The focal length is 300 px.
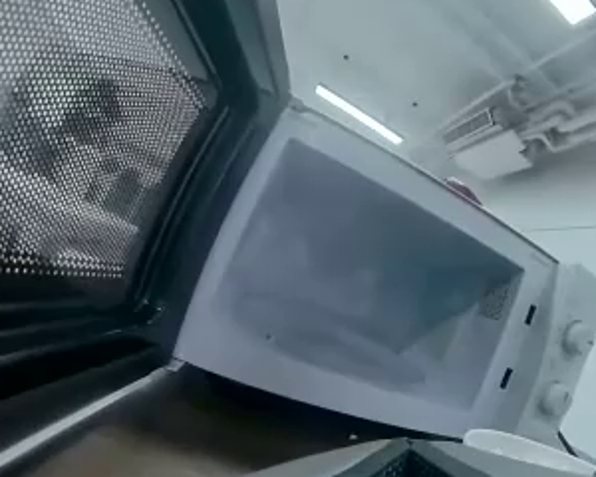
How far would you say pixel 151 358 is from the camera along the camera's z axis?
20.9 cm

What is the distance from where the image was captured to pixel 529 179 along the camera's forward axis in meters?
2.549

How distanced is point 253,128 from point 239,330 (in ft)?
0.529

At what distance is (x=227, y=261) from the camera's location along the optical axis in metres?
0.263

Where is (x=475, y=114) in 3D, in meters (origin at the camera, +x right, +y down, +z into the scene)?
(1.711, -1.372, 2.675)

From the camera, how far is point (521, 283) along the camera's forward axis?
0.259 meters

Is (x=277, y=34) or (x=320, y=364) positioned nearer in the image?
(x=277, y=34)

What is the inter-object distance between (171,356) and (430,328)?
1.108ft

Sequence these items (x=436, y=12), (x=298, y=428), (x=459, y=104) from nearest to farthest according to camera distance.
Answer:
(x=298, y=428) < (x=436, y=12) < (x=459, y=104)

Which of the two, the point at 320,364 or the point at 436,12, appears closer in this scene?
the point at 320,364

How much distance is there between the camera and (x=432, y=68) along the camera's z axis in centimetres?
287.3

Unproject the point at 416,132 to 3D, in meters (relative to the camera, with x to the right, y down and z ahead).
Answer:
(1.499, -1.496, 3.825)

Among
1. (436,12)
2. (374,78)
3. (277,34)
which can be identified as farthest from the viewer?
(374,78)

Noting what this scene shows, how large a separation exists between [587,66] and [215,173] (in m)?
3.151

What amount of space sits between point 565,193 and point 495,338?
2806mm

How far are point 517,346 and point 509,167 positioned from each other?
10.727 ft

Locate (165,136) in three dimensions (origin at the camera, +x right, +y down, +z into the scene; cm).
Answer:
(-7.4, -5.6, 17.3)

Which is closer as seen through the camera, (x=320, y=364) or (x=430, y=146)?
(x=320, y=364)

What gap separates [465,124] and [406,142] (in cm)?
119.8

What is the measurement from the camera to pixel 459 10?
2116 mm

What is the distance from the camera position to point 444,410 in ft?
0.803

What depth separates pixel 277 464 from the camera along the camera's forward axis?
172 mm

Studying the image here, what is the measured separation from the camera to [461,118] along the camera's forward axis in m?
2.899
